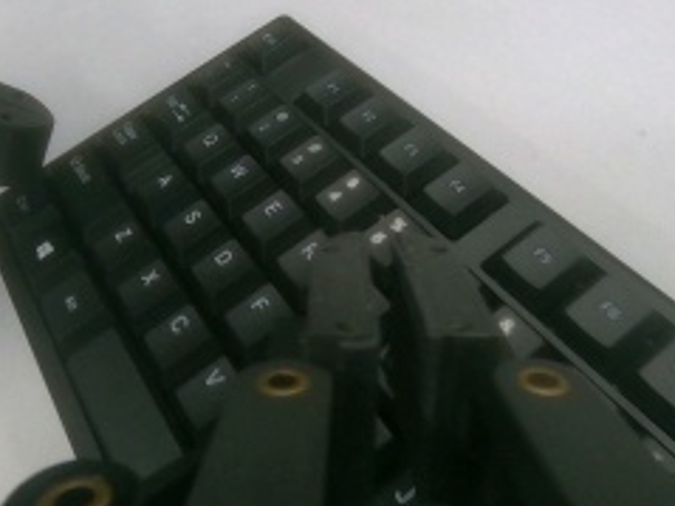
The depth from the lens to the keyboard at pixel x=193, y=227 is 170 mm.
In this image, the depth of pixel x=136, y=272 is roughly 166 mm.
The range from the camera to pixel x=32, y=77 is 263 mm.
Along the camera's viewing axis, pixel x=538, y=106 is 202 mm out.
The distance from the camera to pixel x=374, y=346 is 74 mm.
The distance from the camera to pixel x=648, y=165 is 181 mm.
